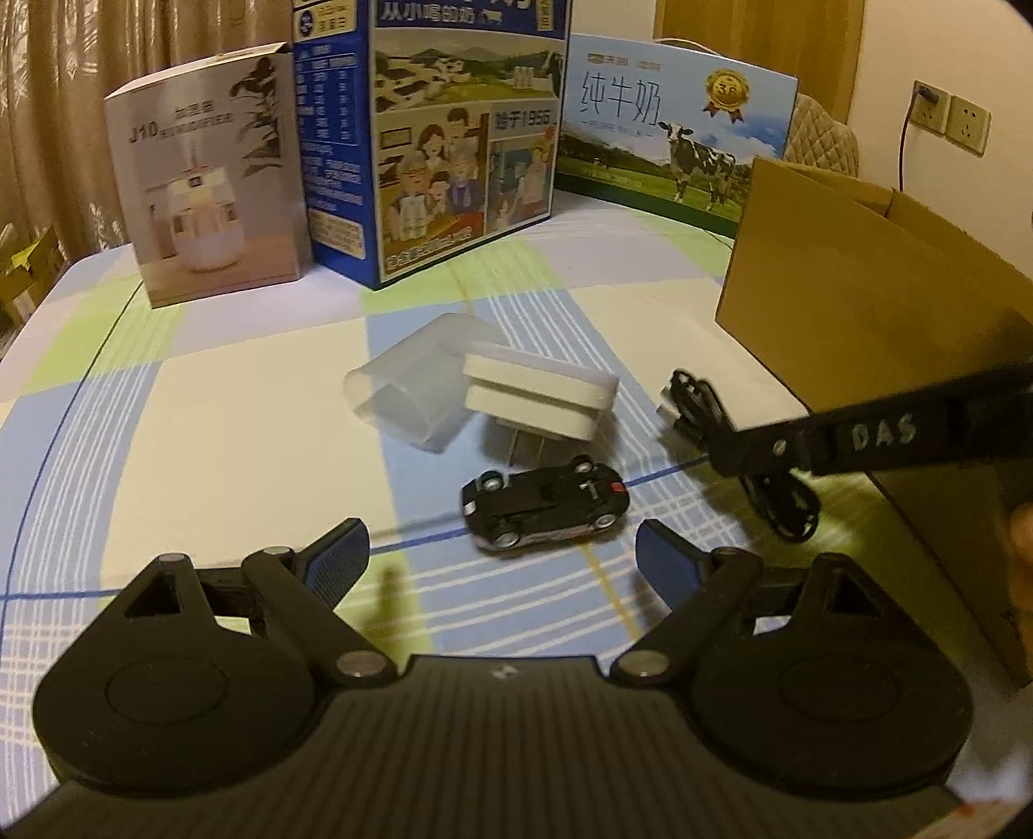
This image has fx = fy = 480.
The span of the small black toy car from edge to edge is 2.8 cm.
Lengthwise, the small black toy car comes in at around 6.4 cm.
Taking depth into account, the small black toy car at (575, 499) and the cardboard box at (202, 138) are 32.1 cm apart.
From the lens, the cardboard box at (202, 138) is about 23.9 cm away.
